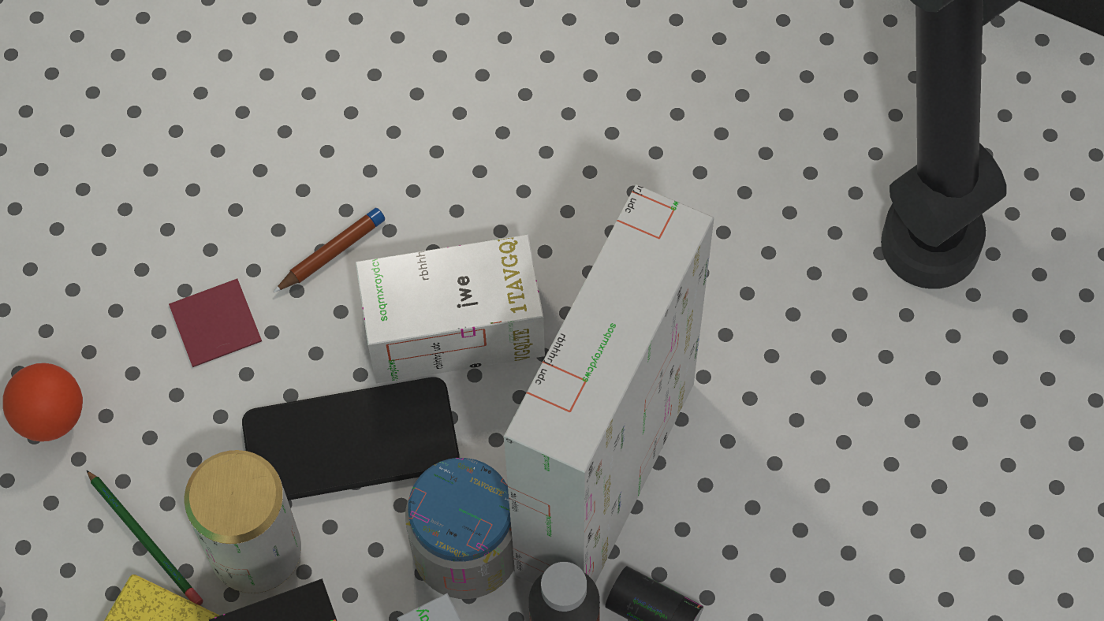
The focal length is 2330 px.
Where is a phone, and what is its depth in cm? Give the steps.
Location: (354, 436)
Edge pixels: (341, 392), (358, 487)
Size in pixels = √((358 - 341)² + (487 - 392)²) = 97 px
Actual size ≈ 7.3 cm
Depth = focal length · actual size / size in pixels = 2330 · 7.3 / 97 = 175.4 cm
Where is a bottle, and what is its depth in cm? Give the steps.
Location: (564, 595)
Edge pixels: (530, 591), (598, 591)
Size in pixels = 598 - 530 = 68 px
Actual size ≈ 4.5 cm
Depth = focal length · actual size / size in pixels = 2330 · 4.5 / 68 = 154.2 cm
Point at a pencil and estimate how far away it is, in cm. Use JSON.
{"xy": [145, 539], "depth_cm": 166.6}
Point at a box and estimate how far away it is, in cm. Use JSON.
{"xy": [608, 388], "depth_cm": 141.2}
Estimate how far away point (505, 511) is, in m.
1.577
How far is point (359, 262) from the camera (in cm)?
167.7
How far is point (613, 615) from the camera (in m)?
1.648
